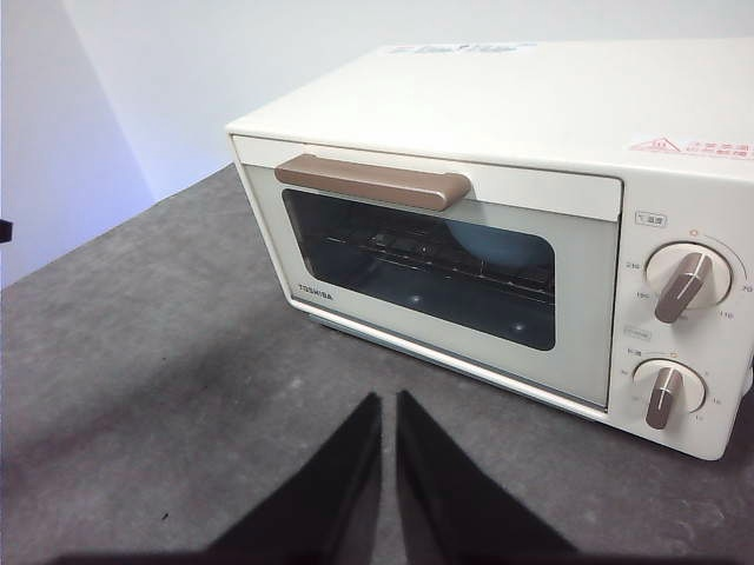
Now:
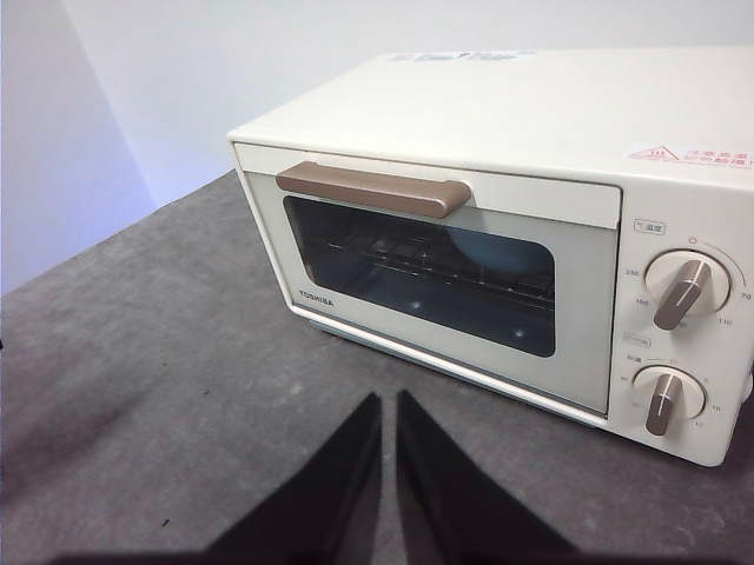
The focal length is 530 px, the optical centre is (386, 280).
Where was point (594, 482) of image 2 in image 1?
[593, 475]
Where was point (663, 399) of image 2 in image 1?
[664, 393]
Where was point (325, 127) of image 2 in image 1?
[324, 119]
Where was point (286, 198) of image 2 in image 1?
[285, 191]
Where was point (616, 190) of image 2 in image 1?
[617, 182]
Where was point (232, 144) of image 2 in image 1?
[230, 136]
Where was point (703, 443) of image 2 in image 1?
[704, 436]
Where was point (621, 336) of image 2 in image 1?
[621, 329]
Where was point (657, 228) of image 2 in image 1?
[659, 221]
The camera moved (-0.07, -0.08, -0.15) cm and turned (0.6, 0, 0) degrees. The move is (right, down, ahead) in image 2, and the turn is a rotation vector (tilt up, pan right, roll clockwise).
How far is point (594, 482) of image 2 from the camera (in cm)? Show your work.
In image 1: (593, 475)
Lens distortion: small
With the camera's turn undone = (593, 475) rotated by (-0.6, 0, 0) degrees = (594, 481)
Shift in y = 481 - 482 = -1 px, too small to triangulate
Depth by eye ≈ 34.0 cm
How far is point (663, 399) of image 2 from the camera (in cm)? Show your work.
In image 1: (664, 393)
Lens distortion: small
With the camera's turn undone = (664, 393) rotated by (-0.6, 0, 0) degrees = (665, 399)
Shift in x = 665 - 663 = 2 px, too small to triangulate
Depth by eye ≈ 27.4 cm
